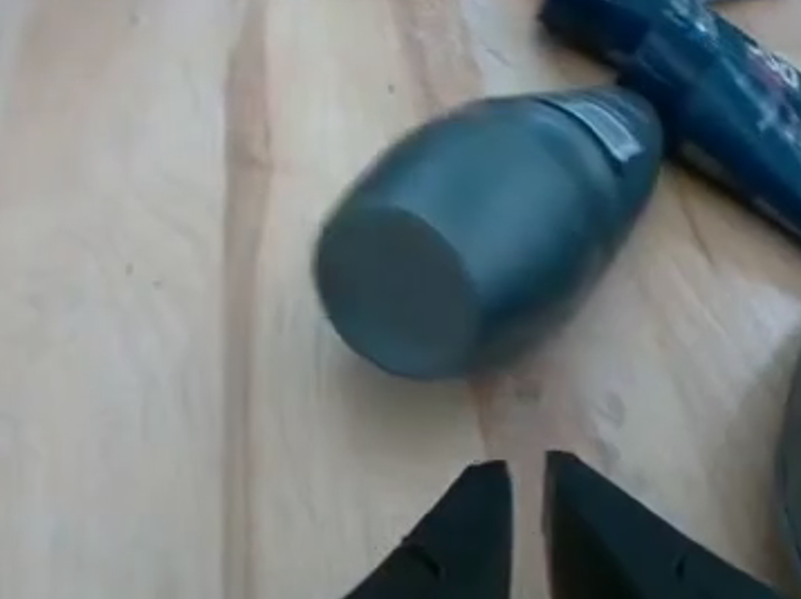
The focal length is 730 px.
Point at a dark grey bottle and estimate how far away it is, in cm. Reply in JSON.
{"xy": [476, 229], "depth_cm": 11.5}
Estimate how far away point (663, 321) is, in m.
0.172
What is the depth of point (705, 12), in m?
0.204
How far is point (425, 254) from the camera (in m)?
0.113
